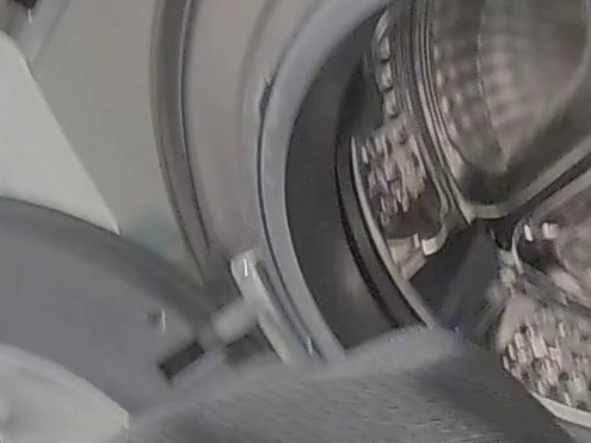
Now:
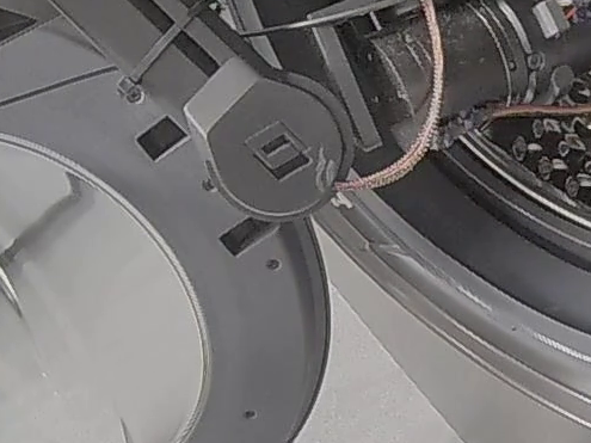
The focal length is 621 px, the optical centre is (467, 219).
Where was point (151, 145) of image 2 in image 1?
[173, 362]
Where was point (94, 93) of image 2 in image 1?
[120, 308]
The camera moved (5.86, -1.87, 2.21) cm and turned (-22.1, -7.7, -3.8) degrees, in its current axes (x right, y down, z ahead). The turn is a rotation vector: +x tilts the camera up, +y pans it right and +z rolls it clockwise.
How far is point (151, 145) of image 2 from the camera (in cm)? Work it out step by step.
Match in image 1: (173, 362)
Lens distortion: too large to triangulate
Estimated depth ~ 32.7 cm
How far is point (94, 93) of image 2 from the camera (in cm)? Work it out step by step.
Match in image 1: (120, 308)
Lens distortion: too large to triangulate
Estimated depth ~ 30.7 cm
